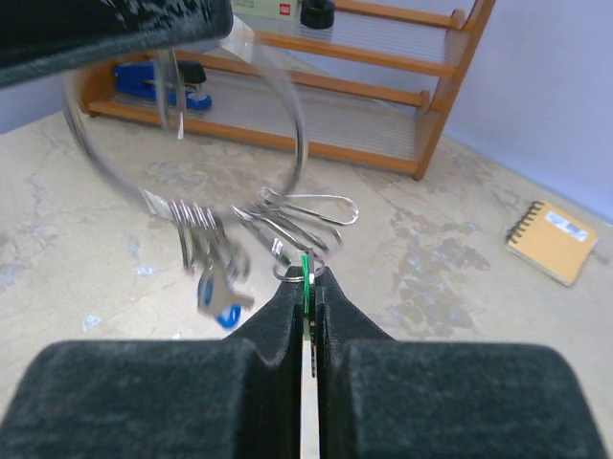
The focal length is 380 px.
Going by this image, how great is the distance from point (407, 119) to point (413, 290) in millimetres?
317

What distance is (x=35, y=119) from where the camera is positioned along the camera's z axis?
1.820 ft

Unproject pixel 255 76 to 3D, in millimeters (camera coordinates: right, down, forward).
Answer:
(-99, -270, 640)

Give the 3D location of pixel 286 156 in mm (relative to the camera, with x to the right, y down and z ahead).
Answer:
(-36, -109, 526)

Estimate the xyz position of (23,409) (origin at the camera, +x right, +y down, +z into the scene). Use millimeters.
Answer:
(-24, 14, 31)

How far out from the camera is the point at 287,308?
0.10 meters

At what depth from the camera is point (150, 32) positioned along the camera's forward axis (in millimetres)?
85

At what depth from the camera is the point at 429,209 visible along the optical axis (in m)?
0.48

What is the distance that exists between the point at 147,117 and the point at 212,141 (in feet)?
0.31

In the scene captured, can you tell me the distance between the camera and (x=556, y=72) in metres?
0.47

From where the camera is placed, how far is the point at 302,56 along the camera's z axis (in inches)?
27.62

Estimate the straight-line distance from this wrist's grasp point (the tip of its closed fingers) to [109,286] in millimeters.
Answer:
315

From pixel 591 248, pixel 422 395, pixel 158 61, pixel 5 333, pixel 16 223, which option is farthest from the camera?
pixel 158 61

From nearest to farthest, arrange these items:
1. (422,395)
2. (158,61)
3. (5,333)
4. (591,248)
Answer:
(422,395) < (5,333) < (591,248) < (158,61)

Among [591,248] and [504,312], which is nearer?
[504,312]

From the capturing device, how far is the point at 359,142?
1.776 feet

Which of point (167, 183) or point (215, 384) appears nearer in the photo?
point (215, 384)

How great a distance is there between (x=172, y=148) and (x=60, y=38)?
1.526 ft

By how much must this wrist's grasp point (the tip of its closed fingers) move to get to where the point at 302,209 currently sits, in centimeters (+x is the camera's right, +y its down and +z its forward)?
(-1.2, -4.6, 30.6)

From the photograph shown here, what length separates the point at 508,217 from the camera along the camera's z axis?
0.49 meters

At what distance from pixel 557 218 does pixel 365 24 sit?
34.8 cm

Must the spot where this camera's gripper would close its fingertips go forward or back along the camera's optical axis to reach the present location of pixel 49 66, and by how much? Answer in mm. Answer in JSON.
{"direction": "back", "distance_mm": 66}

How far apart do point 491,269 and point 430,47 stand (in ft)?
0.89

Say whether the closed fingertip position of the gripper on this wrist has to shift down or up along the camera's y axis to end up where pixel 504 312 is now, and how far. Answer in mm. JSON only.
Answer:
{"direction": "down", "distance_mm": 67}

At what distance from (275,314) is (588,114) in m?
0.56

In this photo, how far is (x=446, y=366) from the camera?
0.106 feet

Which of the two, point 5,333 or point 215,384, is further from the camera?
point 5,333
